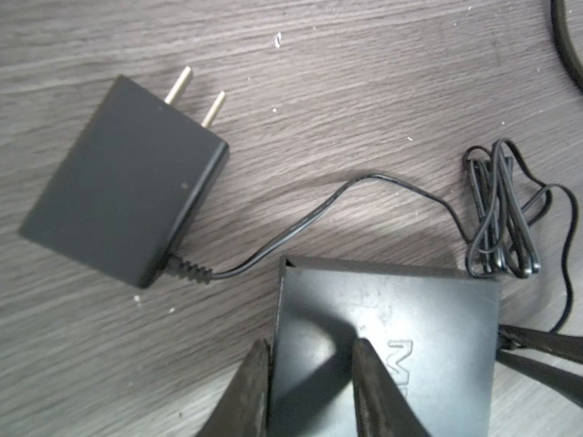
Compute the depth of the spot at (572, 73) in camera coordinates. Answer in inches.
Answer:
5.9 in.
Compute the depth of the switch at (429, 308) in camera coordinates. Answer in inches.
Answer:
3.7 in.
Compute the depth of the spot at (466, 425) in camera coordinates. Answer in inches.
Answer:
3.9 in.
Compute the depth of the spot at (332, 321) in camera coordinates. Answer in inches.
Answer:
3.5 in.
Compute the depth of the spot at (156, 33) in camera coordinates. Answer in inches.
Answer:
3.9 in.
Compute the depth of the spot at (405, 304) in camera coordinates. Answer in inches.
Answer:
3.7 in.
